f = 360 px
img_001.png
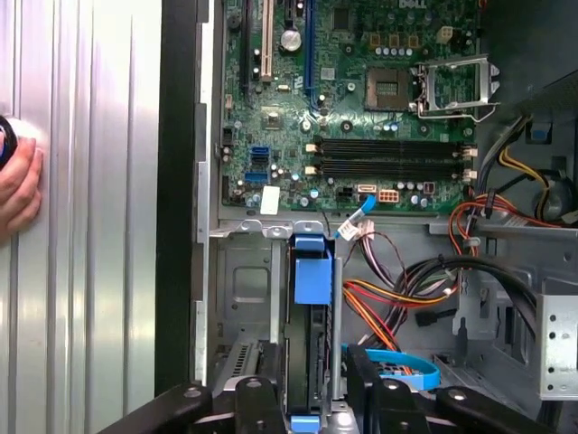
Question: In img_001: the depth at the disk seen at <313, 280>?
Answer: Depth: 8.1 inches.

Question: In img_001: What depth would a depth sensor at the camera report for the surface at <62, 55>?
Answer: Looks like 14.2 inches.

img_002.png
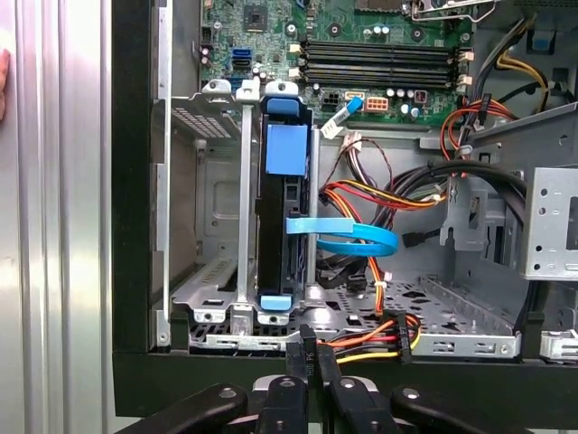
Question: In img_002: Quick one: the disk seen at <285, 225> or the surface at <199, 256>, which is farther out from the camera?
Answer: The surface at <199, 256> is the more distant one.

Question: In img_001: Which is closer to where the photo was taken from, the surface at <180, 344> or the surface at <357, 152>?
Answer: It's the surface at <180, 344>.

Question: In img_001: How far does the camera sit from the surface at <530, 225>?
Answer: It's roughly 12.2 inches from the lens.

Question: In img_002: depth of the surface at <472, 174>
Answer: That's 10.9 inches.

